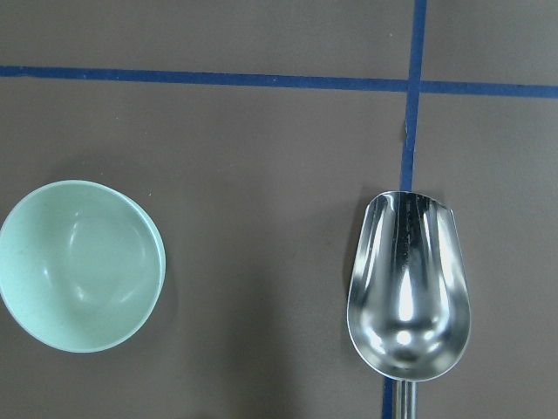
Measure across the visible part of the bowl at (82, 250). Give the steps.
Real span ≈ 14.0 cm
Edge pixels: (82, 181), (82, 352)
Span in the image = 352 − 181 = 171 px
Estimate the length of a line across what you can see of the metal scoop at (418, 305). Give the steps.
Real span ≈ 9.7 cm
Edge pixels: (348, 305), (469, 305)
Span in the image = 469 − 348 = 121 px
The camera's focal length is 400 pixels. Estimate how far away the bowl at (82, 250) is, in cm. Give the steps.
Distance = focal length × real span ÷ span in the image = 400 × 14.0 ÷ 171 = 32.7 cm
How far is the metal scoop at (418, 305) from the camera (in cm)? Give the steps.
Distance = focal length × real span ÷ span in the image = 400 × 9.7 ÷ 121 = 32.1 cm
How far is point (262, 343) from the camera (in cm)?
36.4
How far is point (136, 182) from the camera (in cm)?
36.4
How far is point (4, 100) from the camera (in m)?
0.364
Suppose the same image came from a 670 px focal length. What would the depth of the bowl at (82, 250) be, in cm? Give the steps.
Distance = focal length × real span ÷ span in the image = 670 × 14.0 ÷ 171 = 54.9 cm
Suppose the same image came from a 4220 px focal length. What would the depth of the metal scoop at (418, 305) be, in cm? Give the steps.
Distance = focal length × real span ÷ span in the image = 4220 × 9.7 ÷ 121 = 338.3 cm
